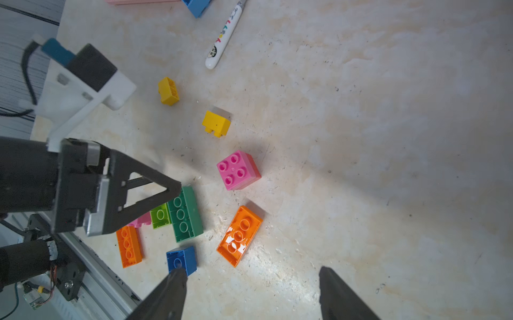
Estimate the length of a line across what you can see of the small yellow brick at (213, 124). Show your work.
Real size ~ 3.5 cm
Opposite edges: (203, 120), (228, 130)
Size in the image = sqrt((228 - 203)**2 + (130 - 120)**2) = 27 px
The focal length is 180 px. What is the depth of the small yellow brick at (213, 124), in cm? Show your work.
Distance = focal length * real size / size in the image = 180 * 3.5 / 27 = 23.3 cm
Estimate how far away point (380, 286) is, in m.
0.175
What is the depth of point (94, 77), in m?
0.151
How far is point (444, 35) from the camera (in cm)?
16.7
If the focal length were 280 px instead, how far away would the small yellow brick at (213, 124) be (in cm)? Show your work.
Distance = focal length * real size / size in the image = 280 * 3.5 / 27 = 36.3 cm
